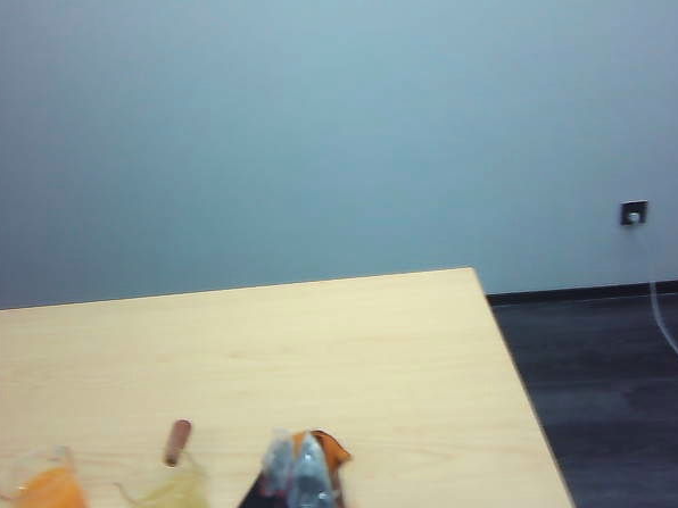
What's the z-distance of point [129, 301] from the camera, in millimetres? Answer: 889 mm
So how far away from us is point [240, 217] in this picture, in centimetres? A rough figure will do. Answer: 195 cm
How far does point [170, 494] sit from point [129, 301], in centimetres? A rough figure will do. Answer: 48 cm
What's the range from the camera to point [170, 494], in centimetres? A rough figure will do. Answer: 48 cm
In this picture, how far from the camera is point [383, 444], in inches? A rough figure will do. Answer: 20 in
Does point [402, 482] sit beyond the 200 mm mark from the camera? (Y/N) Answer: Y
